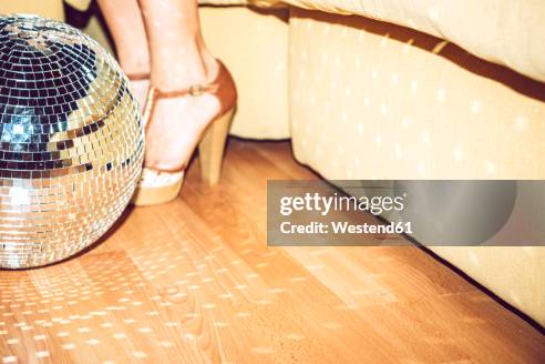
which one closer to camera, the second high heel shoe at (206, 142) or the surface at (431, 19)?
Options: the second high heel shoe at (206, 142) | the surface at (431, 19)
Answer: the surface at (431, 19)
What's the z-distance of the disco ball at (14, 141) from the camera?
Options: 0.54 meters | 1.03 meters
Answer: 1.03 meters
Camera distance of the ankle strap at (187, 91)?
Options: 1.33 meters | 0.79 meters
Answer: 1.33 meters
